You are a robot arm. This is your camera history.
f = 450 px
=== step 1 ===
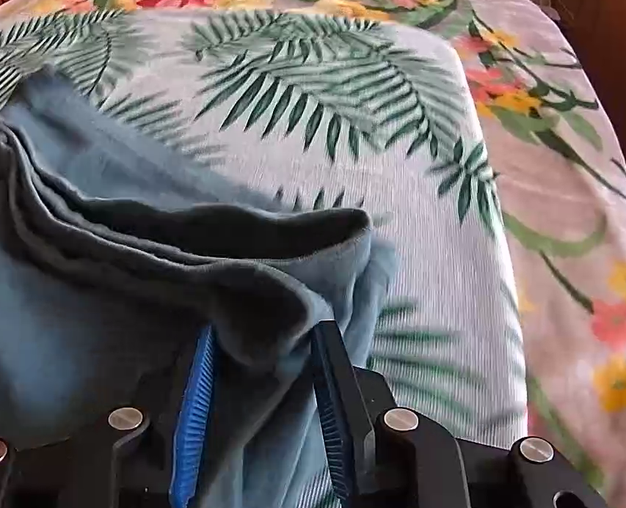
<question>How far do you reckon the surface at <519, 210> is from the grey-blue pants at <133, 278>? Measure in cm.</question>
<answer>56.5</answer>
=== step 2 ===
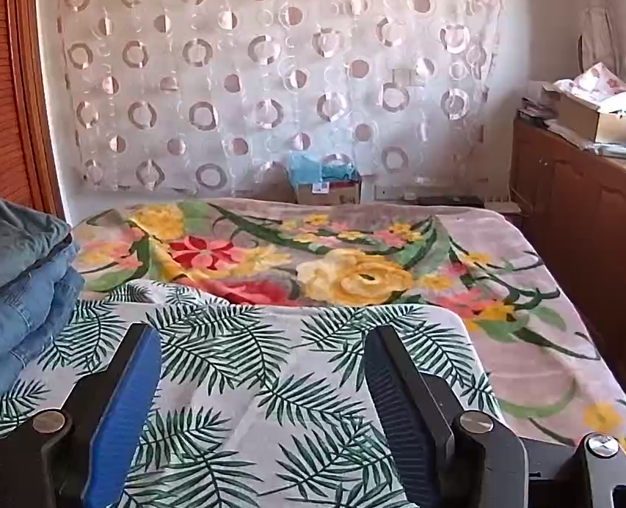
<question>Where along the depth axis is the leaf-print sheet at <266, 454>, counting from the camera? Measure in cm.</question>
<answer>37.4</answer>
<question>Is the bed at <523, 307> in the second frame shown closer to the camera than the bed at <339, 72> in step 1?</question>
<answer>no</answer>
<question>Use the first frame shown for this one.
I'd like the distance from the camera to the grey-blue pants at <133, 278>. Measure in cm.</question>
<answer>13.3</answer>
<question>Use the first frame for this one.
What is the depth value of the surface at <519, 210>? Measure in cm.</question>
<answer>58.0</answer>
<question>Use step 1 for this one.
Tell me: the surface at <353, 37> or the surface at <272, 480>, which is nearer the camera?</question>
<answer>surface at <272, 480></answer>
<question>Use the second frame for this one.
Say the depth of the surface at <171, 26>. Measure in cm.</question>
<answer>191.3</answer>
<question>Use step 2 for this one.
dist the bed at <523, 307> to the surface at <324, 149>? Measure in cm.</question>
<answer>142.5</answer>
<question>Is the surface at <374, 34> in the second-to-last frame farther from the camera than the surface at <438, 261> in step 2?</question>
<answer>no</answer>
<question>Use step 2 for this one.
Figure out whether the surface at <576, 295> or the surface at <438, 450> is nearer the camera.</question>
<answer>surface at <438, 450></answer>
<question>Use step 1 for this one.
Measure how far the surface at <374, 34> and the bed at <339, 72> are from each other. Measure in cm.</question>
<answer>6.6</answer>
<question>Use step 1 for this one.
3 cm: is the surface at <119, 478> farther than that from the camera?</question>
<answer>yes</answer>
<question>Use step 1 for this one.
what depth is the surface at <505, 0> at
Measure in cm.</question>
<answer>106.0</answer>
